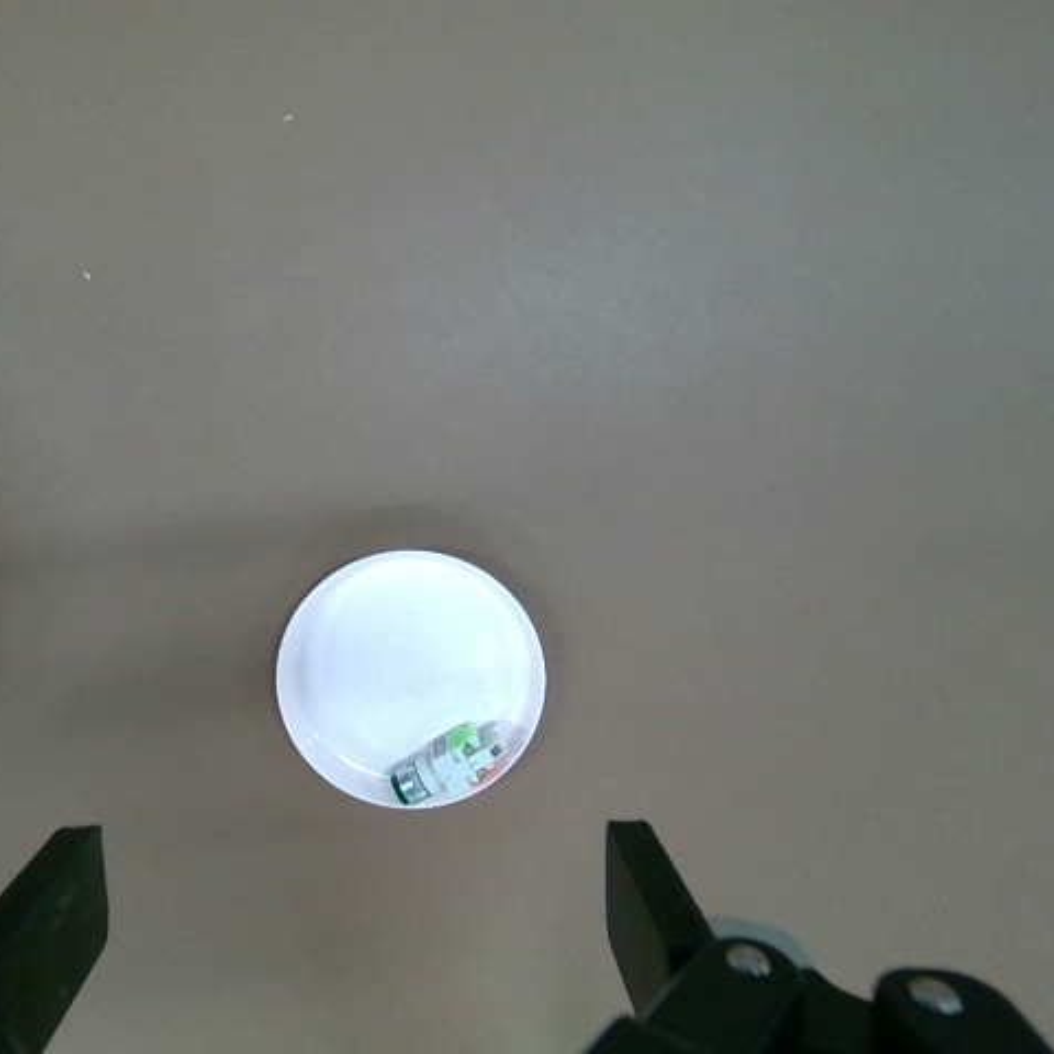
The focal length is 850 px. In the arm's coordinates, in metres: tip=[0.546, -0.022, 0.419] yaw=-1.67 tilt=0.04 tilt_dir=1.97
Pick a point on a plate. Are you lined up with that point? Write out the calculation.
Plate: pixel (409, 646)
Going straight down, the gripper lands at: (414, 532)
Error right in the image ≈ -0.004 m
Error up in the image ≈ -0.080 m
Image right, in the arm's axes = (cos(yaw), sin(yaw)) = (cos(-1.67), sin(-1.67)) = (-0.099, -0.995)
Image up, in the arm's axes = (-sin(yaw), cos(yaw)) = (0.995, -0.099)
Move = error right · image right + error up · image up = -0.004 · (-0.099, -0.995) + (-0.080) · (0.995, -0.099) = (-0.079, 0.012) m
Target = tip + move = (0.546, -0.022) + (-0.079, 0.012) = (0.467, -0.010) m
Length of the move = √((-0.079)² + 0.012²) = 0.080 m
Lined up (within 0.02 m)? 0.080 ≥ 0.02, so no
